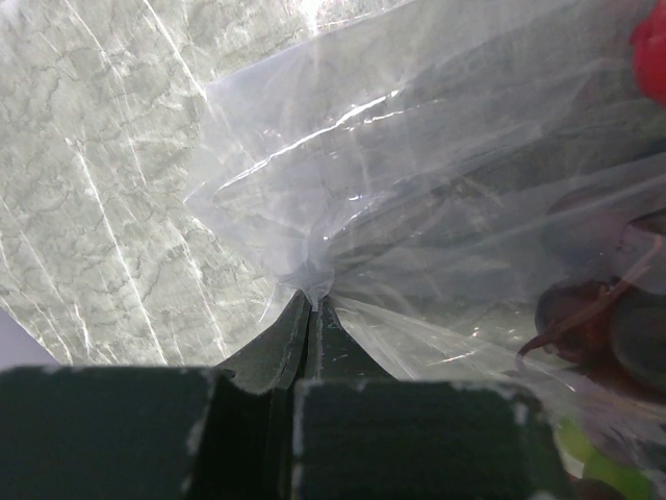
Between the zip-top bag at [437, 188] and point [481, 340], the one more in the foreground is the zip-top bag at [437, 188].
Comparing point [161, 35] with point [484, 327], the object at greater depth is point [484, 327].
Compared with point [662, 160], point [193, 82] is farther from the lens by 2.3 centimetres.
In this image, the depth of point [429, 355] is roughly 14.9 centimetres.
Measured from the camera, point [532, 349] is 13.1 centimetres away.
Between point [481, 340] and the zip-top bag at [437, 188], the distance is 5.8 centimetres.
